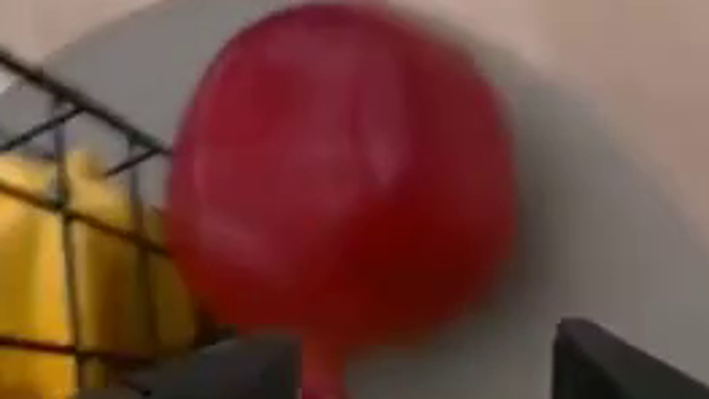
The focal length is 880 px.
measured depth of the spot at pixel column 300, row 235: 7.2 in
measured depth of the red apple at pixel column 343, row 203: 7.1 in
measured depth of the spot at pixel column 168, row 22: 11.6 in
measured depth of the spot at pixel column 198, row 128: 7.8 in
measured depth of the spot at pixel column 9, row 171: 8.6 in
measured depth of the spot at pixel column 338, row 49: 7.5 in
